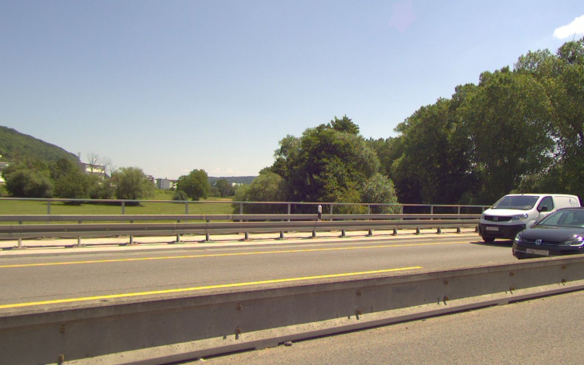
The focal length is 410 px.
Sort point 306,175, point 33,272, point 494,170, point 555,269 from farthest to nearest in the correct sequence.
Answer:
point 494,170
point 306,175
point 33,272
point 555,269

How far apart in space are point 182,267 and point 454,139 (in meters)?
77.1

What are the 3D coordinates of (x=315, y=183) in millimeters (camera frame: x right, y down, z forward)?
(3541, 153, 61051)

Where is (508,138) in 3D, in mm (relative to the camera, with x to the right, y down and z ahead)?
(35725, -6927, 67557)

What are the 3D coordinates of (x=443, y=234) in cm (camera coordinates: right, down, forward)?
(632, 209, 1701)

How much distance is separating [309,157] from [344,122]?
54.5 ft

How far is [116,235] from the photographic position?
12651 mm

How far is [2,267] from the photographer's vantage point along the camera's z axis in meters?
8.13

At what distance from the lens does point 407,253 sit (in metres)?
11.1

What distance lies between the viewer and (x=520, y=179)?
60.5 meters

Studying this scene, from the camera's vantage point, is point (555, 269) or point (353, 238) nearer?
point (555, 269)

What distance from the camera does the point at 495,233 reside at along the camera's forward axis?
1572 centimetres

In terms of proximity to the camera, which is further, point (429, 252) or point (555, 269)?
point (429, 252)

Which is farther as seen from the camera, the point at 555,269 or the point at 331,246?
the point at 331,246

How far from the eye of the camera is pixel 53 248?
10295 millimetres

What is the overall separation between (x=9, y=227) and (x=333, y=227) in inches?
430

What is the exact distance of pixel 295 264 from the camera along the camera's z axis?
8.95m

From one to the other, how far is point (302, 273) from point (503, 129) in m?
73.5

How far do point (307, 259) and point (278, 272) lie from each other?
1.90 m

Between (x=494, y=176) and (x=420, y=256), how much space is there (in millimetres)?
66664

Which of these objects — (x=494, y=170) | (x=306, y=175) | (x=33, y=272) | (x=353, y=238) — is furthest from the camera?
(x=494, y=170)

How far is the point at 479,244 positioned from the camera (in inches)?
532

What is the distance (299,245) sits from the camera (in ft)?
40.7
